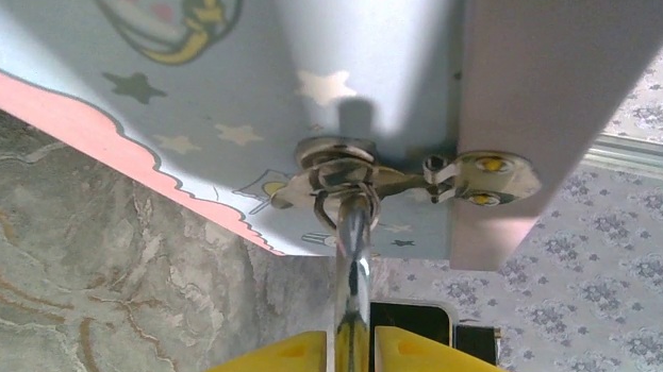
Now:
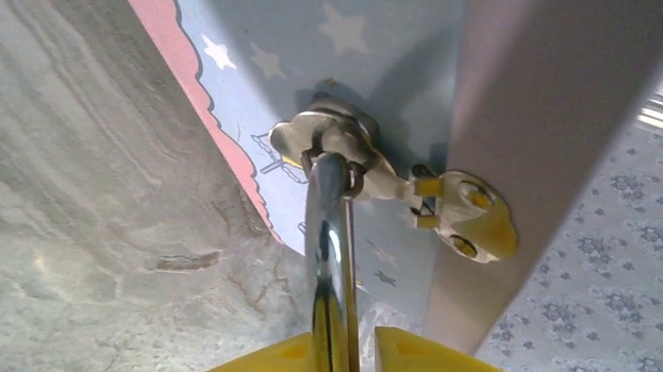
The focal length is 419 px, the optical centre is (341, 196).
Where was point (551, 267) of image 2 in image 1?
[478, 296]
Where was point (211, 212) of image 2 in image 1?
out of view
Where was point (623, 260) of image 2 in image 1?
[537, 276]
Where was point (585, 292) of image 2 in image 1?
[513, 314]
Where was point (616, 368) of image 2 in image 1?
out of view
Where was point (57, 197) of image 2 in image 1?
out of view
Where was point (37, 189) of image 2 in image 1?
out of view
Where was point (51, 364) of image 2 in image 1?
out of view
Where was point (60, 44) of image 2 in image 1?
out of view
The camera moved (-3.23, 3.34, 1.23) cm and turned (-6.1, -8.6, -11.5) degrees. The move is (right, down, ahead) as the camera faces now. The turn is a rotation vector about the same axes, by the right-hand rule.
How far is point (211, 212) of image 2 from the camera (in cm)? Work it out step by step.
In image 1: out of view, so can't triangulate
Estimated depth ≈ 12.3 cm
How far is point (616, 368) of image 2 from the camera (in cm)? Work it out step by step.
In image 1: out of view, so can't triangulate
Estimated depth ≈ 55.4 cm
